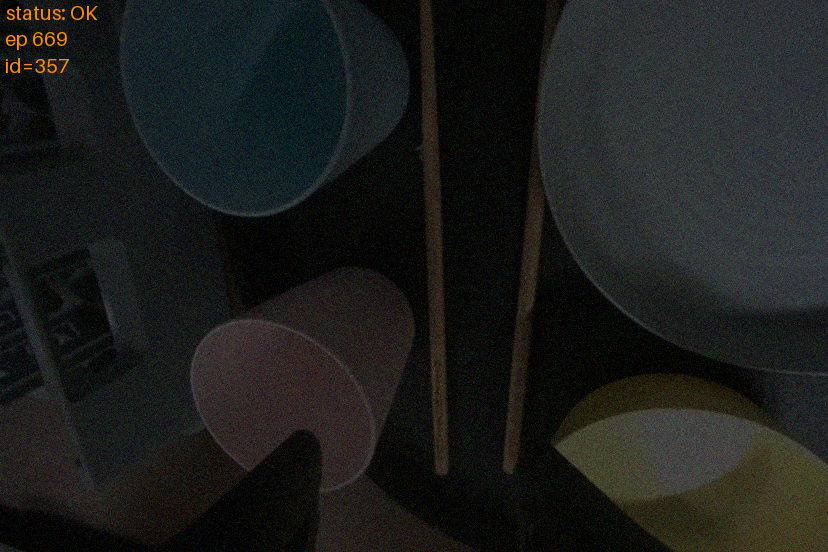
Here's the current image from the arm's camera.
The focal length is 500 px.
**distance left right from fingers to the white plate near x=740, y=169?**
It comes to 120 millimetres to the right.

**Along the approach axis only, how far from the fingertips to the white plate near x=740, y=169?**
Something like 111 millimetres.

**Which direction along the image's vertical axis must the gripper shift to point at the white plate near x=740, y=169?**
Up, toward the white plate near x=740, y=169.

